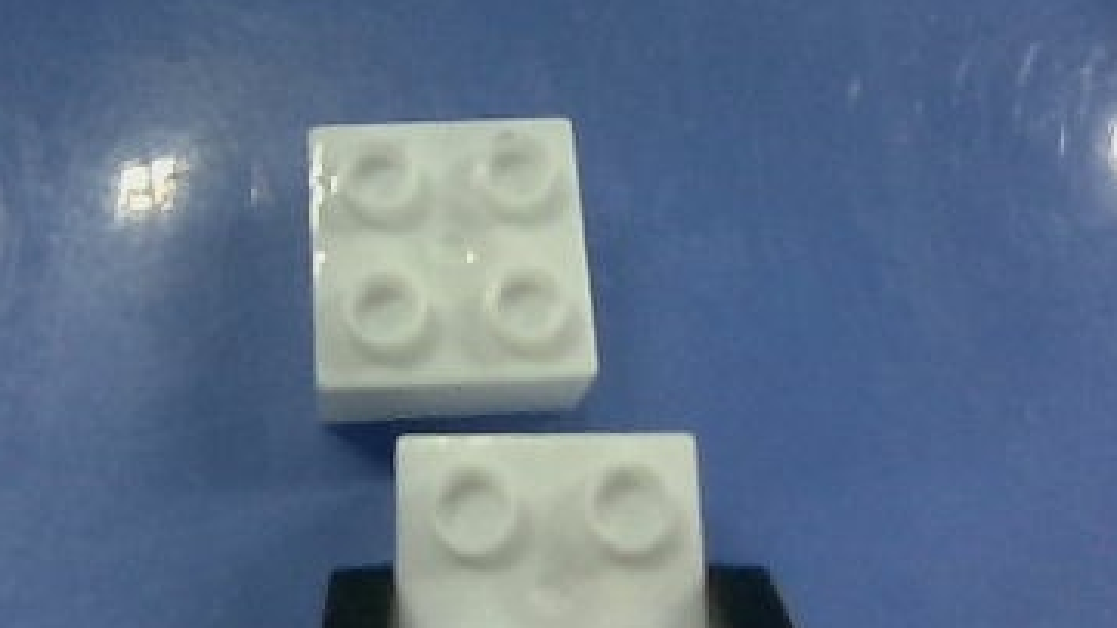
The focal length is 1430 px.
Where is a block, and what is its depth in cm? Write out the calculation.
Pixel: (549, 549)
Opposite edges: (396, 599), (702, 595)
Size in pixels = √((702 − 396)² + (599 − 595)²) = 306 px
Actual size ≈ 3.1 cm
Depth = focal length × actual size ÷ size in pixels = 1430 × 3.1 ÷ 306 = 14.5 cm
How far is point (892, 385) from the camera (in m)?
0.184
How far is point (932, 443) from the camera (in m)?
0.182
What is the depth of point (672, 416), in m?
0.181
